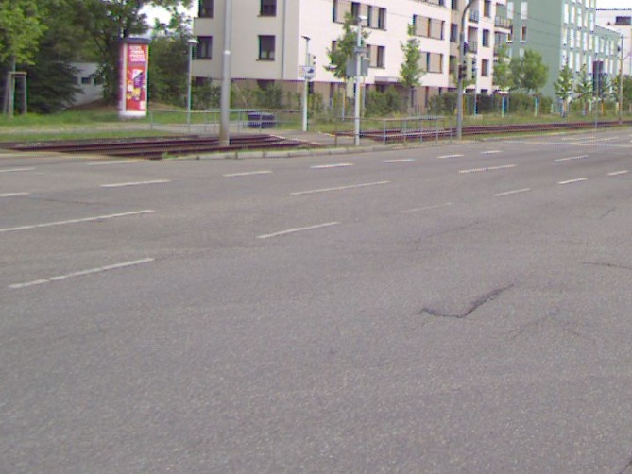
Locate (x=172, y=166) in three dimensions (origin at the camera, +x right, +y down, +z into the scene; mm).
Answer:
(-2682, -1305, 18054)

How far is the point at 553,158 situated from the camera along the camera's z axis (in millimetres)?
21901

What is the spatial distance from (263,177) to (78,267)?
873 centimetres

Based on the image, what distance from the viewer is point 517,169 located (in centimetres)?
1832

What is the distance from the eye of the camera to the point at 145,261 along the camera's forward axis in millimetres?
8095

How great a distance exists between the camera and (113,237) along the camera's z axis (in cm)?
920

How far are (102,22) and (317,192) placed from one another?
42.7 m

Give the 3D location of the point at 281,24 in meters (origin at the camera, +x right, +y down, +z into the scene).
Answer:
(-2.22, -13.53, 60.98)

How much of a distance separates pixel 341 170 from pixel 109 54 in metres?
41.7

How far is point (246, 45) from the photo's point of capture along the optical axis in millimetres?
62662

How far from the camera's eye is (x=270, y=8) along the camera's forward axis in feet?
201

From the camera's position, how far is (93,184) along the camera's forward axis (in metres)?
14.5

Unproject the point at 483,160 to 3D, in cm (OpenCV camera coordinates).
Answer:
(378, -166, 2074)

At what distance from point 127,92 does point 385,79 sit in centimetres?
2316

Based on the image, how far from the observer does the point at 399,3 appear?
73.6 meters

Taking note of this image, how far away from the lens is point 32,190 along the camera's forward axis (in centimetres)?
1360

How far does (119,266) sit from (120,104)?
42.7 metres
